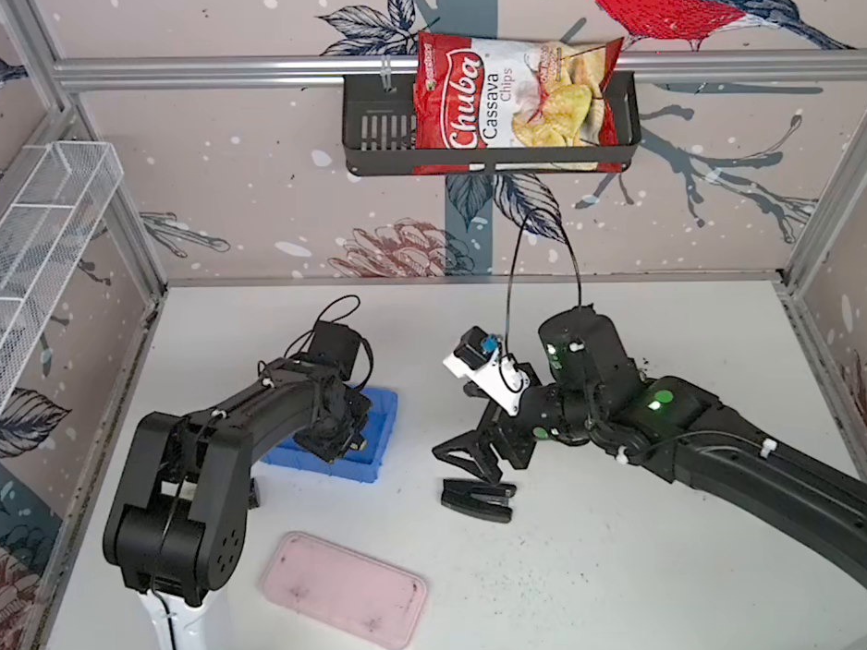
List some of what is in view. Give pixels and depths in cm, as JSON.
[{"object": "pink plastic tray", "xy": [308, 575], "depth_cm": 87.4}]
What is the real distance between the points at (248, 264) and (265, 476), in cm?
44.4
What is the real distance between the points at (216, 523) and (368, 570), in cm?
40.2
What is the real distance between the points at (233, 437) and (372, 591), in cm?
40.2
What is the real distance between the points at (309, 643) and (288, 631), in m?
0.029
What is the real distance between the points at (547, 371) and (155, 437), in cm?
68.7
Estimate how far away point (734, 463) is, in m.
0.525
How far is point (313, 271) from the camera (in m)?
1.267
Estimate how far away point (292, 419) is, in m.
0.677
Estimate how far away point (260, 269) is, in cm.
126.3
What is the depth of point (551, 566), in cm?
89.4
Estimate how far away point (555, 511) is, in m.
0.942
